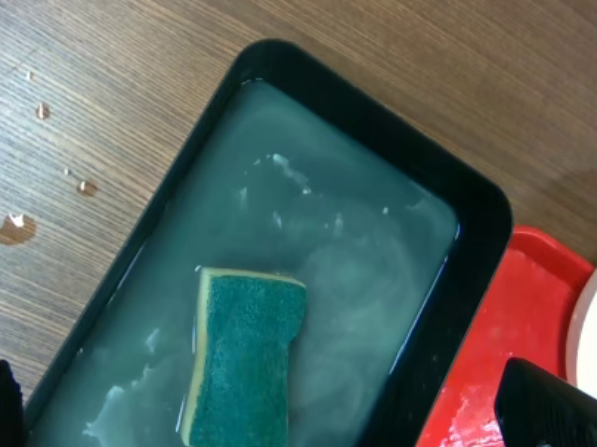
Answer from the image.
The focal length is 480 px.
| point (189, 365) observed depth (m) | 0.265 |
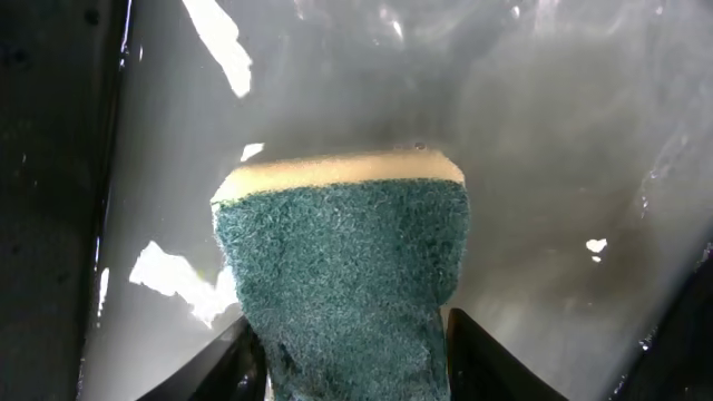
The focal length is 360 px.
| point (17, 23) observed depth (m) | 0.065 |
